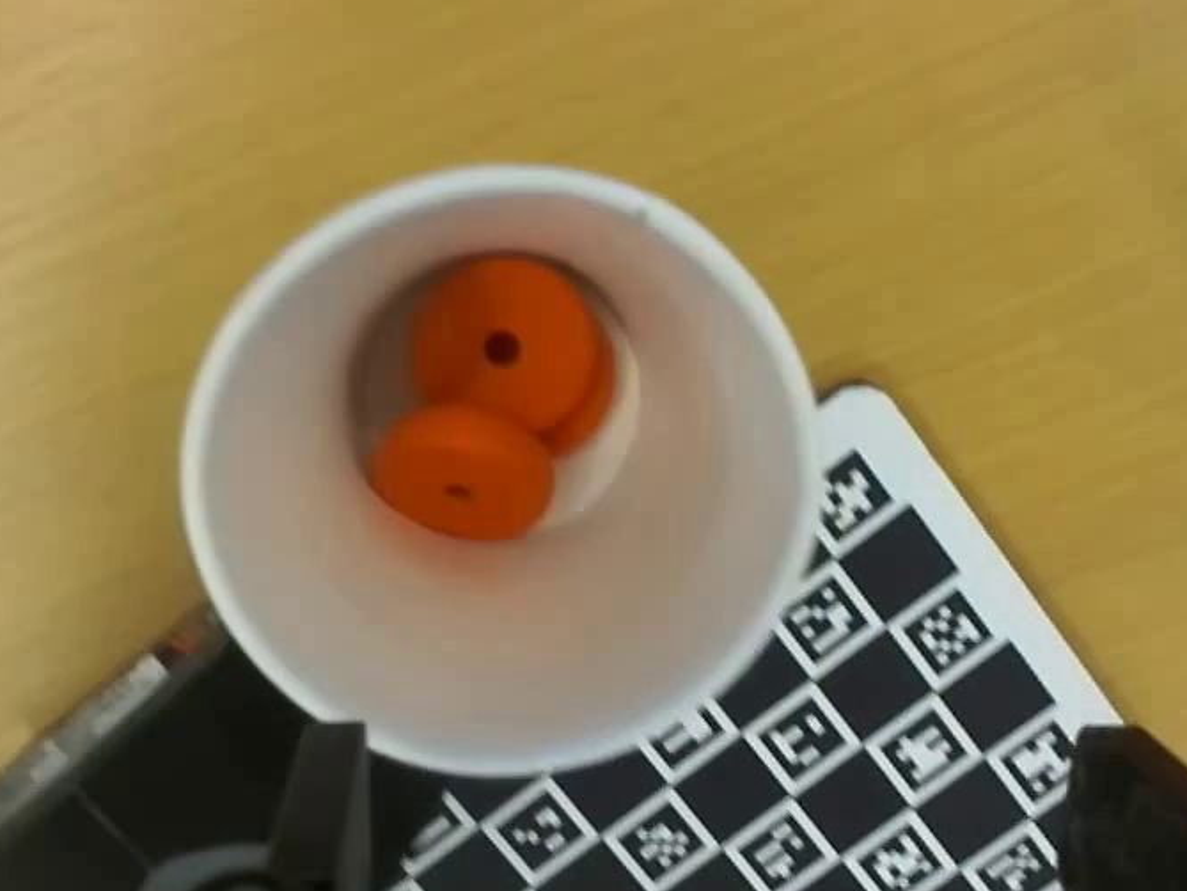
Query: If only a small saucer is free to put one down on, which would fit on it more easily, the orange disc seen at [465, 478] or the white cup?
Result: The orange disc.
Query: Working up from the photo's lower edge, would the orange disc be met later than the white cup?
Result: Yes.
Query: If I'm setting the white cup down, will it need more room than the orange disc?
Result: Yes.
